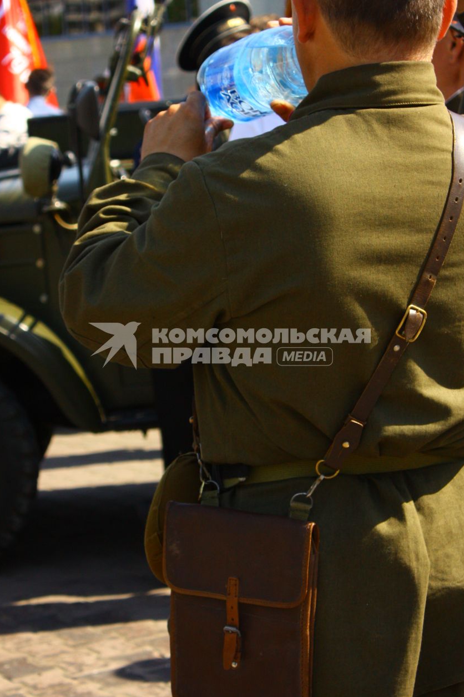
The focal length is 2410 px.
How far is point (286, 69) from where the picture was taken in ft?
18.4

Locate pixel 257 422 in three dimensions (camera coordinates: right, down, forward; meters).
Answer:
(0.04, 0.12, 3.78)

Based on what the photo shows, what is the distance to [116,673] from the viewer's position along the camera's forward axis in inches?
325

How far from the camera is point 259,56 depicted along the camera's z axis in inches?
218

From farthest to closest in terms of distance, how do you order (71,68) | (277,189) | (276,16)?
(71,68) → (276,16) → (277,189)

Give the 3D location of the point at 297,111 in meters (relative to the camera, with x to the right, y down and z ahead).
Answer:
(0.10, -0.37, 3.77)

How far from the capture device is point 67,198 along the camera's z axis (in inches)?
422

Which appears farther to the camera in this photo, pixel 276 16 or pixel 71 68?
pixel 71 68

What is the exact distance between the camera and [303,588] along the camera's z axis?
3688mm

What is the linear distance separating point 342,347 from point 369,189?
9.9 inches

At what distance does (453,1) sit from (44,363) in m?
6.07

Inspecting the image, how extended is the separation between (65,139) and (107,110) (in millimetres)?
2769

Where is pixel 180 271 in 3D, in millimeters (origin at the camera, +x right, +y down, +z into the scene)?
(-77, -114, 3572)

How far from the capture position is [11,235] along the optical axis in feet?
34.8

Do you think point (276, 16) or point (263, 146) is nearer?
point (263, 146)

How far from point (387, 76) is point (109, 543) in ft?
26.6

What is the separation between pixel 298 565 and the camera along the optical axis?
3686 millimetres

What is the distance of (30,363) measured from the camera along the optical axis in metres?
9.83

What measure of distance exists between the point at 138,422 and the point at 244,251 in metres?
6.64

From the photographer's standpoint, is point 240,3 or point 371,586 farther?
point 240,3

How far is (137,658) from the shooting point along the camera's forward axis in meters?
8.53

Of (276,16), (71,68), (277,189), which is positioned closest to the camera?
(277,189)

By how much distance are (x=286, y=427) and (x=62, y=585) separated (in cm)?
666
